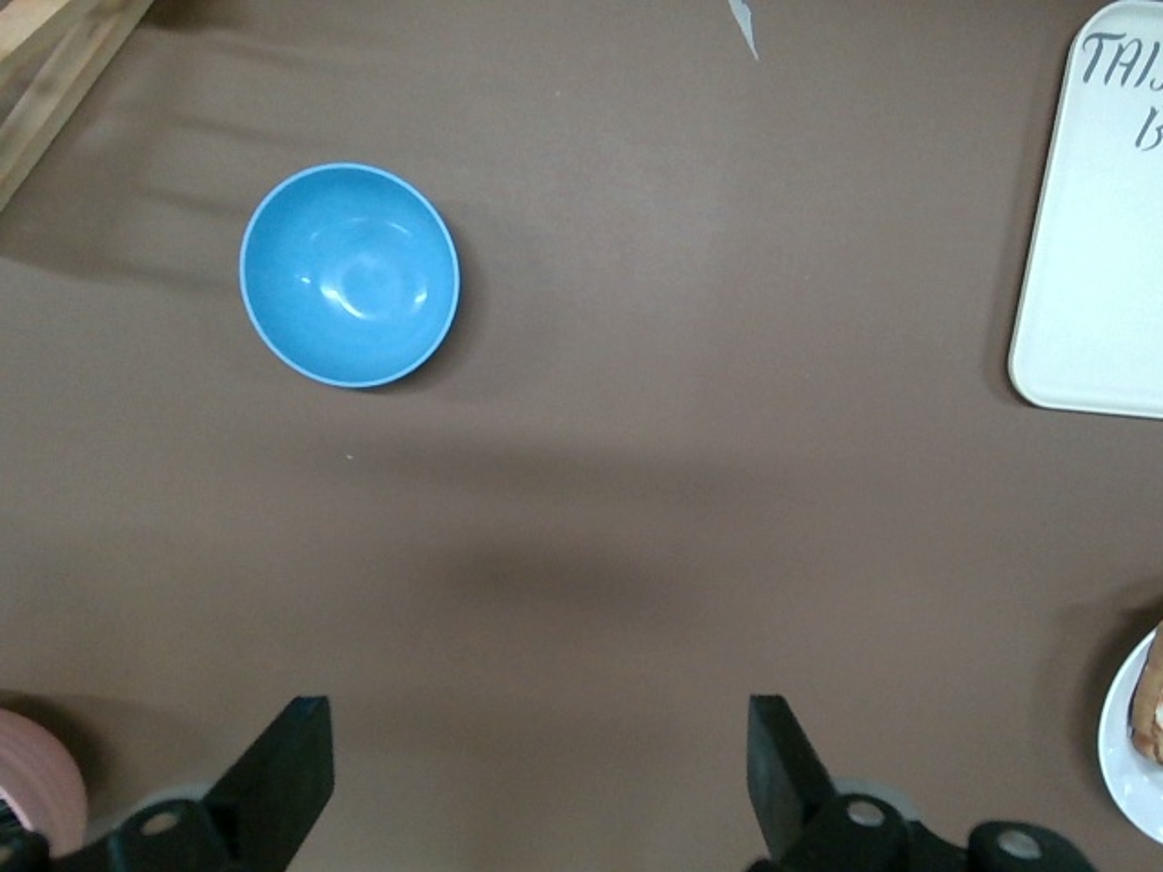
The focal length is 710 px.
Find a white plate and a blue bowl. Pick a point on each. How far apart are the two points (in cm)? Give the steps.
White plate: at (1133, 780), depth ~ 53.3 cm
Blue bowl: at (349, 273), depth ~ 47.0 cm
Gap in the image plane ~ 68.4 cm
Depth gap = 53.3 - 47.0 = 6.3 cm
Straight-line distance = sqrt(gap in the image plane**2 + depth gap**2) = sqrt(68.4**2 + 6.3**2) = 68.7 cm
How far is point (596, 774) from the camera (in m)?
0.548
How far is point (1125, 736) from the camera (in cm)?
52.6
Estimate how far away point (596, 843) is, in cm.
55.8
